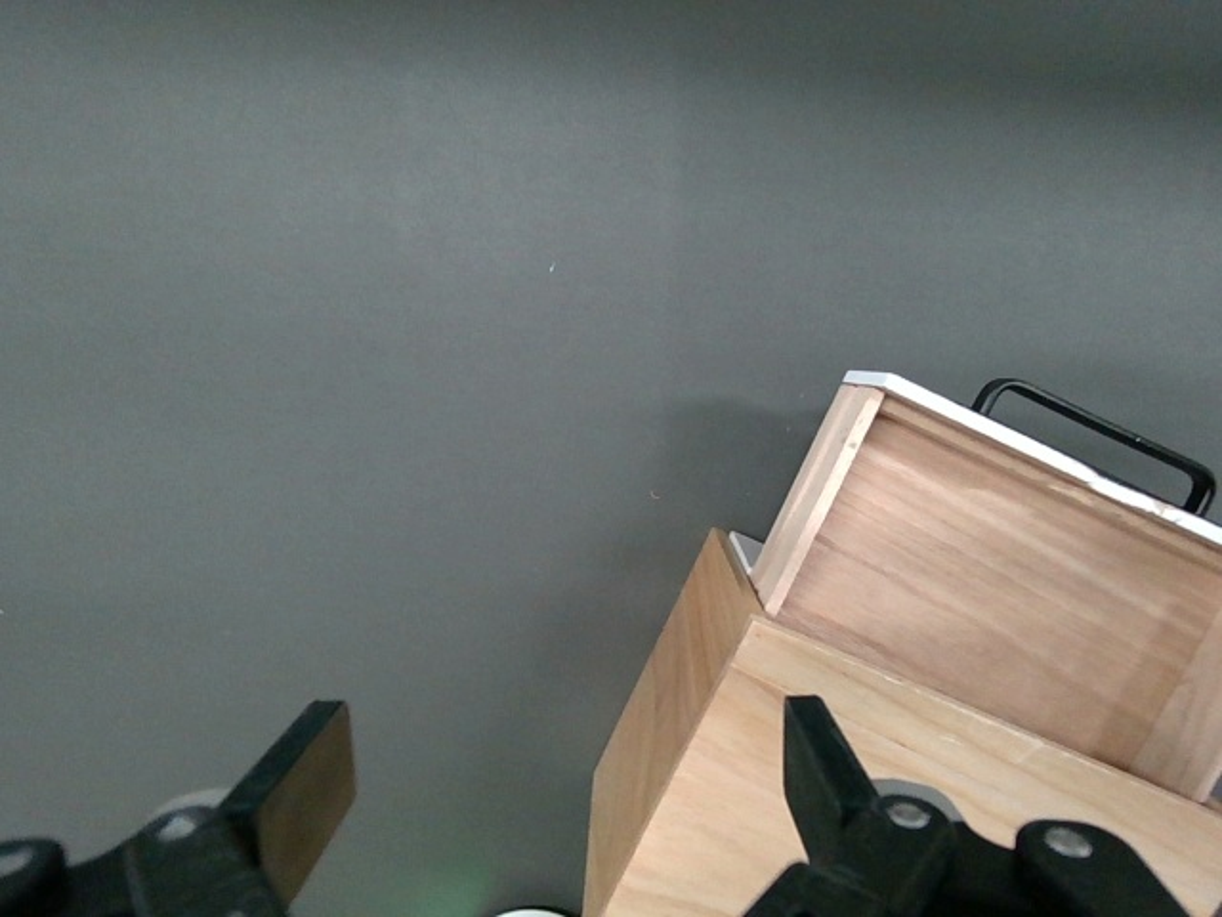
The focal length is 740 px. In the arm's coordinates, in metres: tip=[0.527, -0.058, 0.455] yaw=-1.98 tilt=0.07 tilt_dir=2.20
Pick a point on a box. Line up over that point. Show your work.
Box: at (766, 805)
Going straight down, the gripper lands at: (625, 458)
Offset right in the image ≈ 0.088 m
Offset up in the image ≈ -0.184 m
Image right, in the arm's axes = (cos(yaw), sin(yaw)) = (cos(-1.98), sin(-1.98)) = (-0.398, -0.917)
Image up, in the arm's axes = (-sin(yaw), cos(yaw)) = (0.917, -0.398)
Move = offset right × image right + offset up × image up = 0.088 × (-0.398, -0.917) + (-0.184) × (0.917, -0.398) = (-0.204, -0.007) m
Goal = tip + move = (0.527, -0.058) + (-0.204, -0.007) = (0.323, -0.065) m
Length of the move = √((-0.204)² + (-0.007)²) = 0.204 m
Lined up before moving (within 0.02 m)? 0.204 ≥ 0.02, so no
